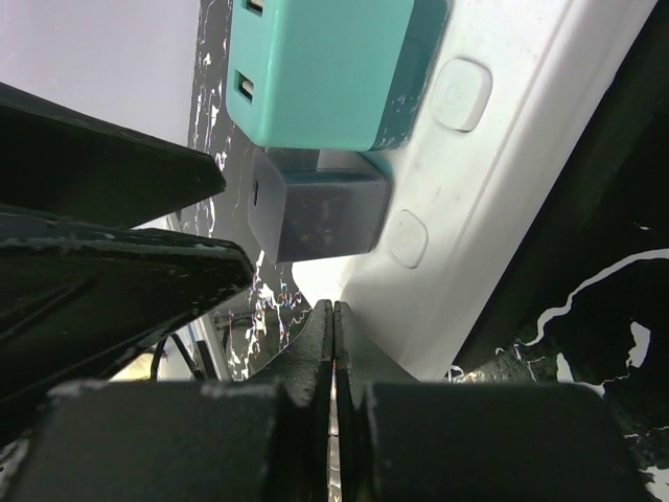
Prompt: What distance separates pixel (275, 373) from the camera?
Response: About 83 mm

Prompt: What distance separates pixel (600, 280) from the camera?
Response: About 105 mm

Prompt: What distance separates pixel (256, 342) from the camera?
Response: About 333 mm

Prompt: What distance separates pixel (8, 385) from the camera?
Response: About 92 mm

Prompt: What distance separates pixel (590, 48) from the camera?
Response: About 82 mm

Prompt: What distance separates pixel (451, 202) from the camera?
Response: About 105 mm

